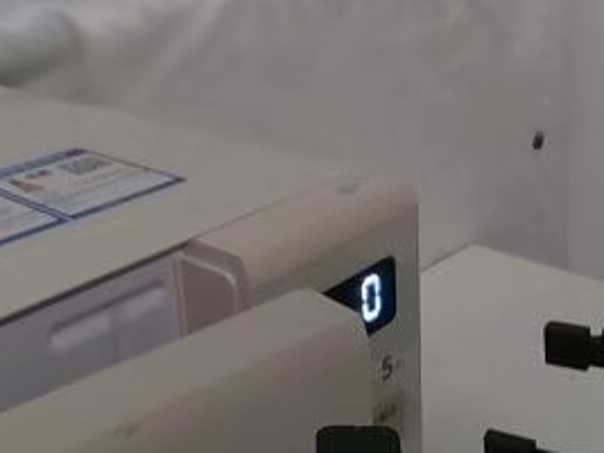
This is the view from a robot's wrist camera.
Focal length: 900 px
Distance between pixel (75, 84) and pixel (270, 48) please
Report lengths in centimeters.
About 15.8 centimetres, straight-line.
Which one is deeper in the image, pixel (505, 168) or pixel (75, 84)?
Pixel (505, 168) is more distant.
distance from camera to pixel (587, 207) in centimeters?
Depth: 92.4 centimetres.
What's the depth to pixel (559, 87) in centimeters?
Around 89.1 centimetres.
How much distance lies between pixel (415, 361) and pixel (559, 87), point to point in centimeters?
Around 64.6 centimetres, point to point.
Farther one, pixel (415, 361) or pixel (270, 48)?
Pixel (270, 48), it's more distant.
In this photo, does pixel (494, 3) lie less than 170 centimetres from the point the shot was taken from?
yes
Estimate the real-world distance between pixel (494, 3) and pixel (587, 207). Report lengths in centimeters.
Approximately 25.4 centimetres.
